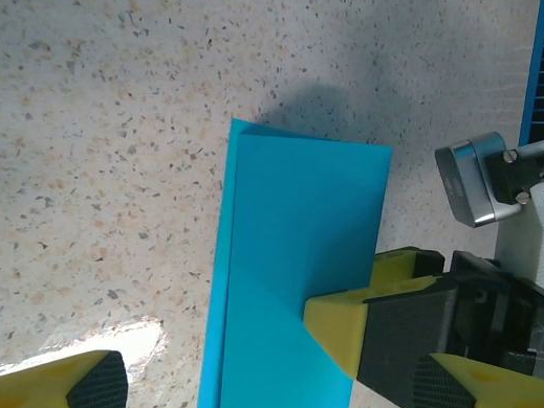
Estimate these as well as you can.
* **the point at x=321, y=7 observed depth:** 9 inches
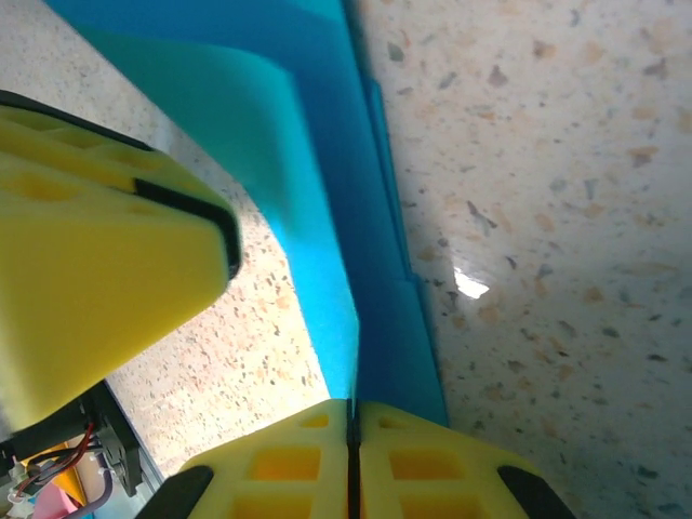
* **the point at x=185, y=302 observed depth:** 3 inches
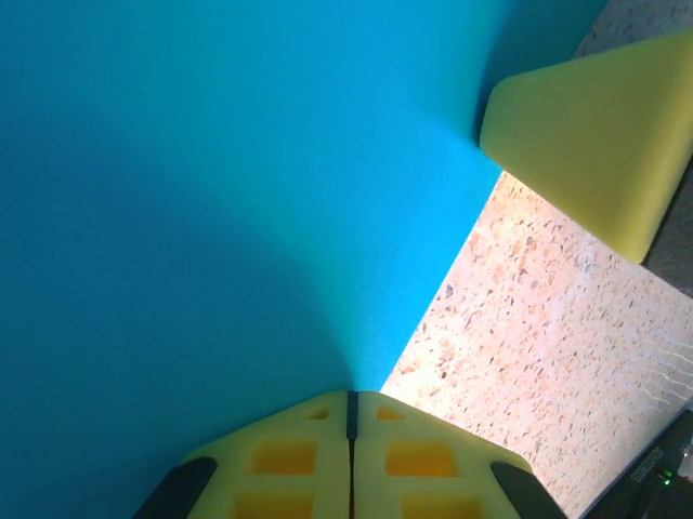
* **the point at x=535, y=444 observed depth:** 7 inches
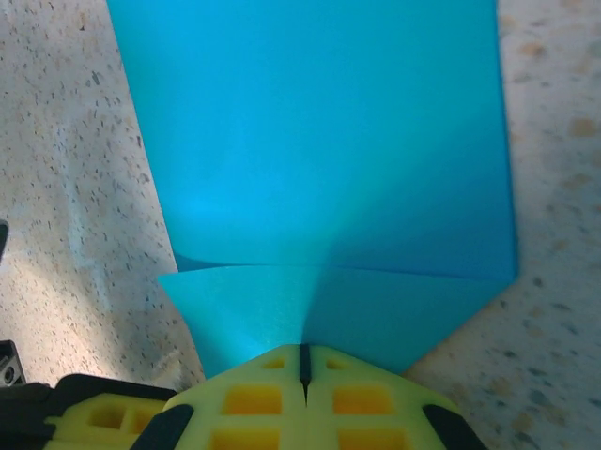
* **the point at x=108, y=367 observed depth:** 7 inches
